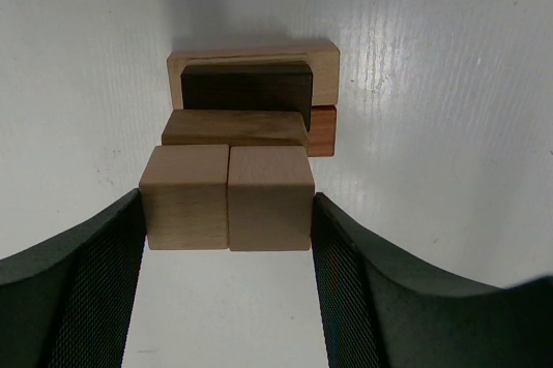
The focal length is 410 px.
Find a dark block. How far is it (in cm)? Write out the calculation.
Location: (217, 87)
Edge pixels: (181, 87), (311, 96)
Size in the image = sqrt((311 - 181)^2 + (96 - 87)^2) = 130 px
True size: about 5.9 cm
Depth = focal length * true size / size in the image = 410 * 5.9 / 130 = 18.6 cm
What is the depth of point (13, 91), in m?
0.230
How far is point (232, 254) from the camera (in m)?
0.283
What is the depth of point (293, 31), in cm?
21.3
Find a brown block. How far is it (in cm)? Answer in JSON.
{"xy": [270, 178], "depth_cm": 13.7}
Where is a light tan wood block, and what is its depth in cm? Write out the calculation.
Location: (185, 177)
Edge pixels: (183, 146), (183, 249)
Size in the image = 249 - 146 = 103 px
True size: about 3.8 cm
Depth = focal length * true size / size in the image = 410 * 3.8 / 103 = 15.1 cm
